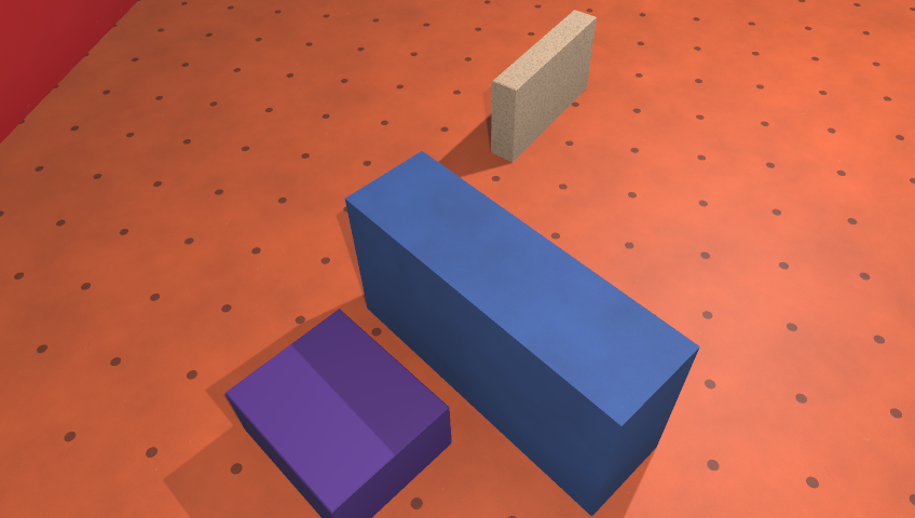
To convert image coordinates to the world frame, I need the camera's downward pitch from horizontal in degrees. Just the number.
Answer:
49
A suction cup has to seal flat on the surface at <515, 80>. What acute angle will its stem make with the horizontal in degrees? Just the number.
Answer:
89
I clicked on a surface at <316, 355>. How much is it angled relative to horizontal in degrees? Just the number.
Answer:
0
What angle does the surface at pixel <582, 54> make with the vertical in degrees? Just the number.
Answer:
0
